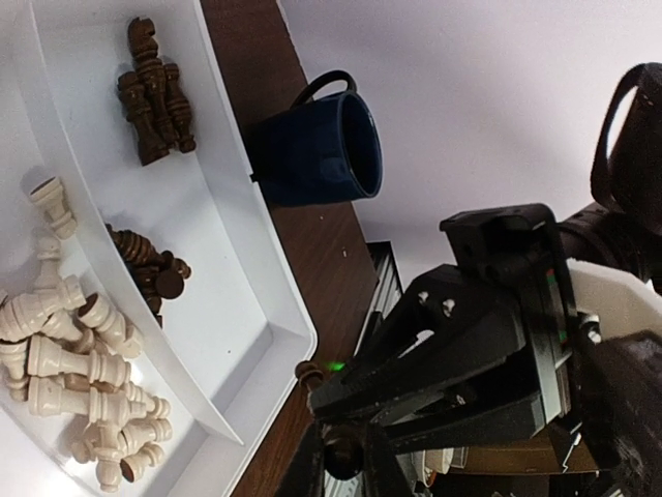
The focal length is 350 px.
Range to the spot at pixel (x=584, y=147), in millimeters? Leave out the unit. 366
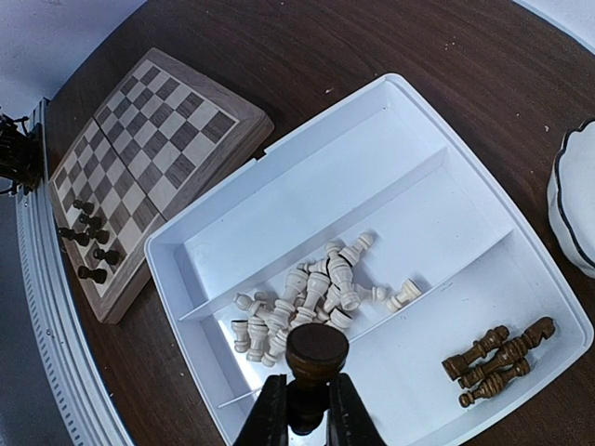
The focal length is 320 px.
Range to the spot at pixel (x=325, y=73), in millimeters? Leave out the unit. 316
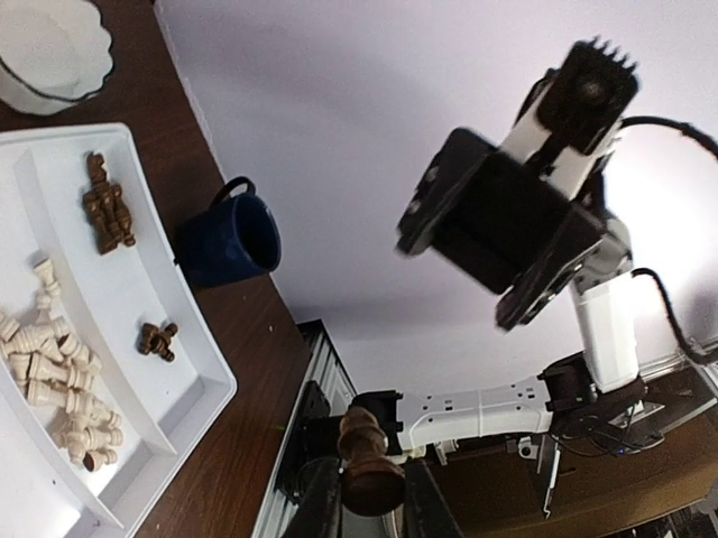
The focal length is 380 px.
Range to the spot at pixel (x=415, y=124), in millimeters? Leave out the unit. 493
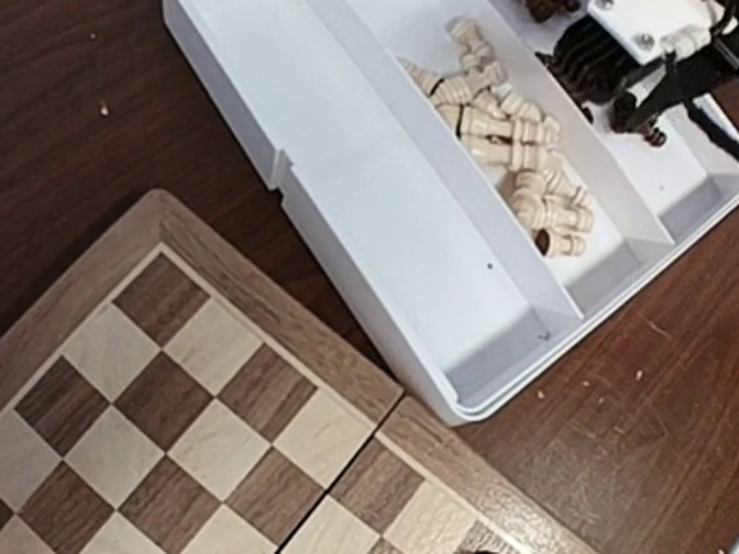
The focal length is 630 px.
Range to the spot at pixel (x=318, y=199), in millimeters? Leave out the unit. 267
